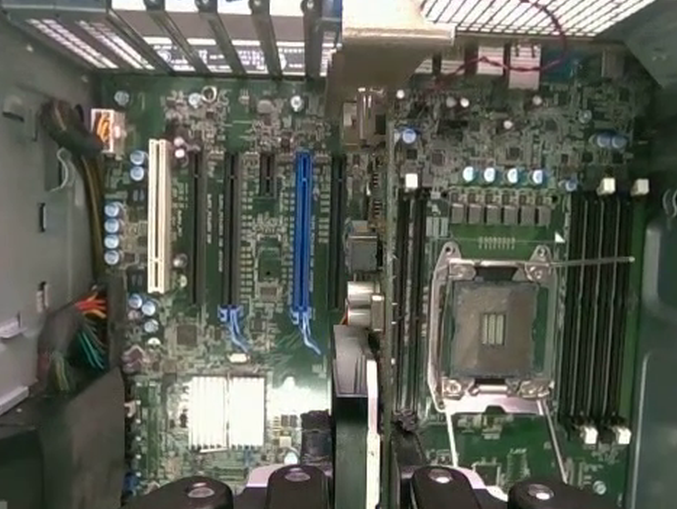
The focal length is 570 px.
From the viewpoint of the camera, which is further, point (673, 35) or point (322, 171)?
point (322, 171)

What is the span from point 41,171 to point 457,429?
271 mm

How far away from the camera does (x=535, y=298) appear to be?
1.127 feet

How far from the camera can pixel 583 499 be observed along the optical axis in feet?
0.32

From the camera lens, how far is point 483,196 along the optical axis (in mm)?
338

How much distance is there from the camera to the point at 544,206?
336 millimetres

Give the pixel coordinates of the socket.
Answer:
[486, 327]

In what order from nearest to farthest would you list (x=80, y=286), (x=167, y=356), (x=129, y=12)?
(x=129, y=12) < (x=80, y=286) < (x=167, y=356)

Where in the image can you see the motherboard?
[263,144]

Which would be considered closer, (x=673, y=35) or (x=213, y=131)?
(x=673, y=35)

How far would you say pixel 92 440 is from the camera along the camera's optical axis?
27.4 cm

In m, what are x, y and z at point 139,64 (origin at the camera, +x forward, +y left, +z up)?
(0.304, 0.107, 0.102)

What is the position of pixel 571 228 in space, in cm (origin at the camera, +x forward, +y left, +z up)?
(34.0, -13.9, 1.5)

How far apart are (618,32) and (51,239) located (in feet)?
0.98

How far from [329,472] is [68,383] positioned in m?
0.19

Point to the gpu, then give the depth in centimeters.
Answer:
(354, 451), 12.9 centimeters

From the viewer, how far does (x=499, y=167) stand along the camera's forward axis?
33.7 centimetres

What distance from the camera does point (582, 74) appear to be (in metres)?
0.33

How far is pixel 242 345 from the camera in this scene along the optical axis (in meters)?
0.34

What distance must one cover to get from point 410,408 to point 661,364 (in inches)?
5.78
